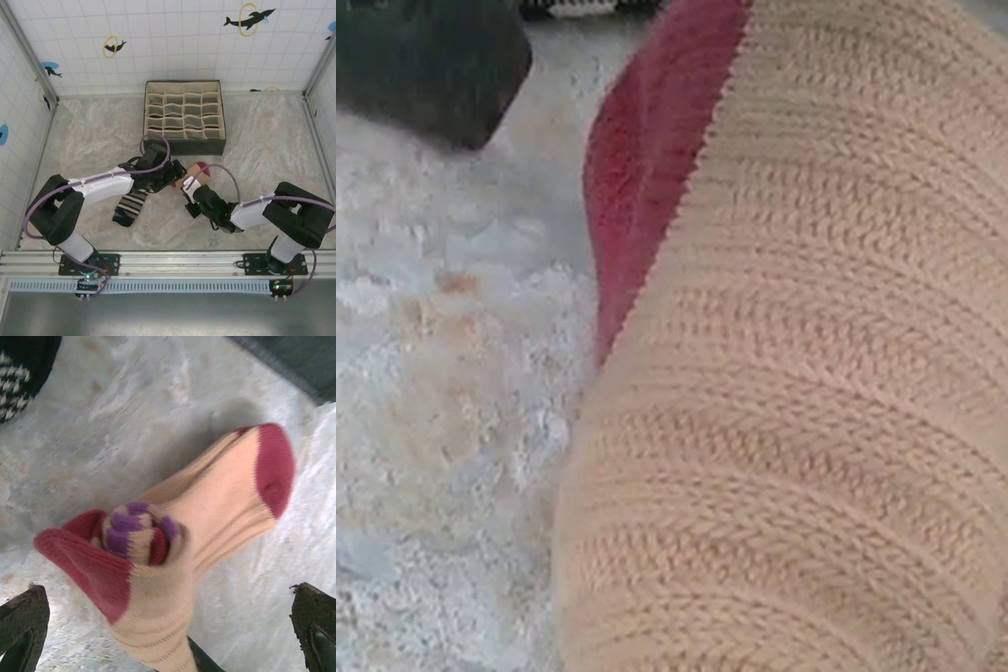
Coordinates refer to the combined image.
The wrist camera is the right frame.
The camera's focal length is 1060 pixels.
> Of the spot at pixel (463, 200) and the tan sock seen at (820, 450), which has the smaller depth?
the tan sock seen at (820, 450)
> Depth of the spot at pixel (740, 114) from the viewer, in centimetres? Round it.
10 centimetres
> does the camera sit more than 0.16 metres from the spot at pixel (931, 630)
nope
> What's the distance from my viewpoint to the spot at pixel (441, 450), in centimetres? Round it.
13 centimetres
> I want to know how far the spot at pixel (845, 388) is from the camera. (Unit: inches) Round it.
3 inches
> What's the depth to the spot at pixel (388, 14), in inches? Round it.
4 inches
